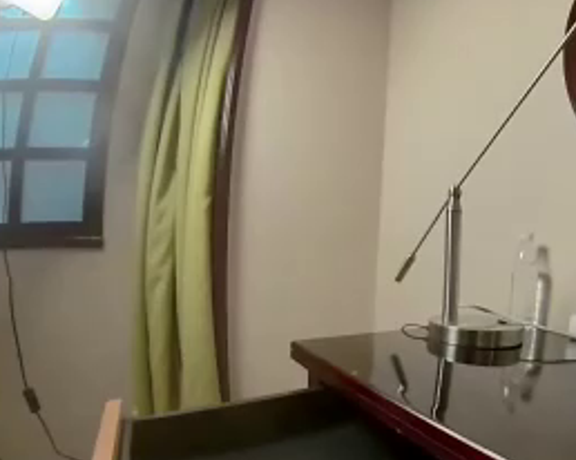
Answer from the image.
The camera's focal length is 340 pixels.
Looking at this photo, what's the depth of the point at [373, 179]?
1.32 m
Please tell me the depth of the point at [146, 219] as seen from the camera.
1.17 m
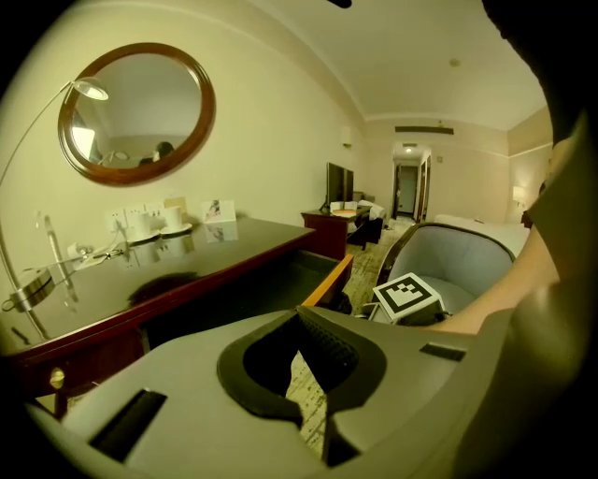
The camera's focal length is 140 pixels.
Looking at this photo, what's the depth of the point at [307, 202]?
1.38 m
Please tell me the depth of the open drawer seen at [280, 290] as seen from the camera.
0.33 m
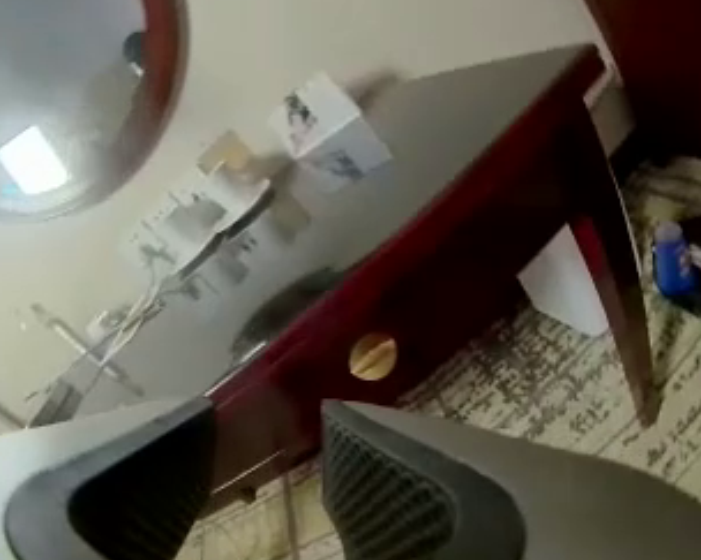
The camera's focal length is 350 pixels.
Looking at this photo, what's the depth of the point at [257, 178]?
0.73 m
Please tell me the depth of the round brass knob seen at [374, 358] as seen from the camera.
0.28 m
